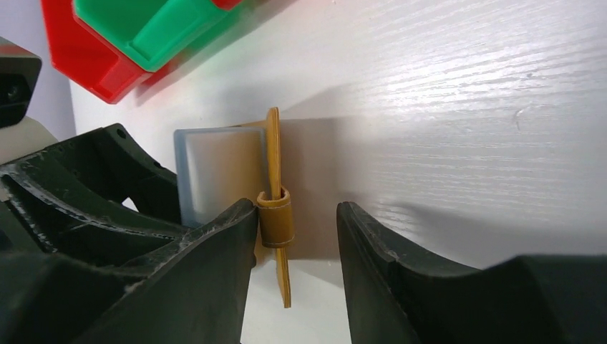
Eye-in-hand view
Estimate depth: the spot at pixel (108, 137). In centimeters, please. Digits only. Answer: 20.2
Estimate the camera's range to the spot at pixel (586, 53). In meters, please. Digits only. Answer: 0.108
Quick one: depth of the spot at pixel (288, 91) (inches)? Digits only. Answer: 8.2
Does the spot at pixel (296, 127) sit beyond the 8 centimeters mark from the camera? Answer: Yes.
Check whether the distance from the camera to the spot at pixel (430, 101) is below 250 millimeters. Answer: Yes.
